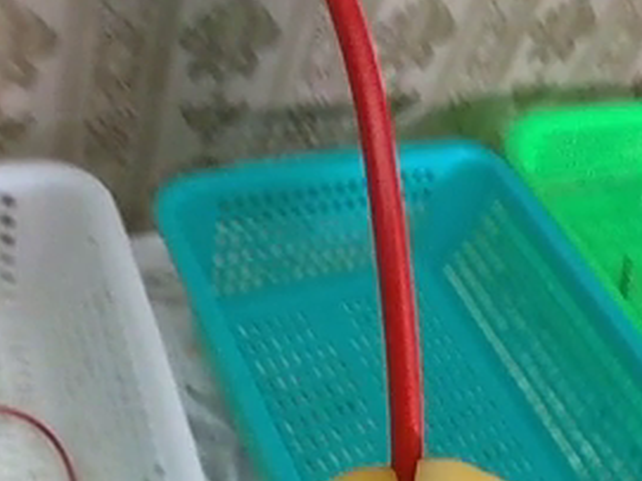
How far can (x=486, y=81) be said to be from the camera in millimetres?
726

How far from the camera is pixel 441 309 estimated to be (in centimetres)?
68.8

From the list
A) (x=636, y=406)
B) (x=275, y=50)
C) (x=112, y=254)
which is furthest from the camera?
(x=275, y=50)

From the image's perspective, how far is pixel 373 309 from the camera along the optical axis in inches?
26.66

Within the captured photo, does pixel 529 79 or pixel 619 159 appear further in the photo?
pixel 619 159

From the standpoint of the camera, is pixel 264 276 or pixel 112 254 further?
pixel 264 276

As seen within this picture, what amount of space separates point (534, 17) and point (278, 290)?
11.17 inches

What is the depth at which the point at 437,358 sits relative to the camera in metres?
0.656

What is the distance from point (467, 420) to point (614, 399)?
0.328 feet

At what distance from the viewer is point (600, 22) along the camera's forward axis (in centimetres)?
72.7

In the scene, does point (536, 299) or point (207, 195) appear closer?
point (207, 195)

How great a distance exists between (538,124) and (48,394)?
0.415 metres

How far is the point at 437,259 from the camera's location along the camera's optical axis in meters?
0.702

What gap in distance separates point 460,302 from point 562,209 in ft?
0.549

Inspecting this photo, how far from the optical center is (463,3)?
2.126 feet

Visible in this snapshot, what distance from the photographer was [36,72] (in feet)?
1.813

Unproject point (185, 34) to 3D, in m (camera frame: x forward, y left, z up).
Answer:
(0.573, 0.083, 0.128)

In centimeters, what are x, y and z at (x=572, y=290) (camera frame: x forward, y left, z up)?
(60.6, -16.7, -3.3)

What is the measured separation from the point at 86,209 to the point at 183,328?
121 millimetres

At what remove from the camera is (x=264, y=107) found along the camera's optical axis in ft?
2.129

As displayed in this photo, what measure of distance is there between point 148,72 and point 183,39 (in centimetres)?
3.1

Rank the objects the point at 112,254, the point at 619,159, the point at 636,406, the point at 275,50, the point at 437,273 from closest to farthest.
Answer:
the point at 112,254 < the point at 636,406 < the point at 275,50 < the point at 437,273 < the point at 619,159

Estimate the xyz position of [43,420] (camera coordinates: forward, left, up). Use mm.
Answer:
(550, 158, -102)
